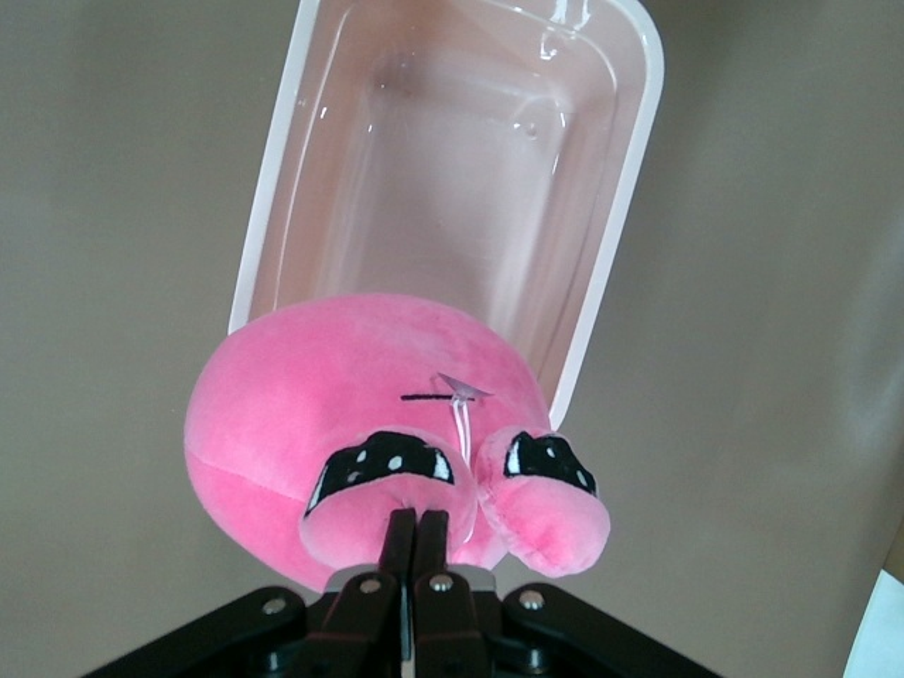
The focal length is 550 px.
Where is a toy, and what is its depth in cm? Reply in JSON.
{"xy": [343, 410], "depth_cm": 20.3}
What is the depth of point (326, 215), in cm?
47.0
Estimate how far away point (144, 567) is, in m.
0.527
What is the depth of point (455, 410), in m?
0.199
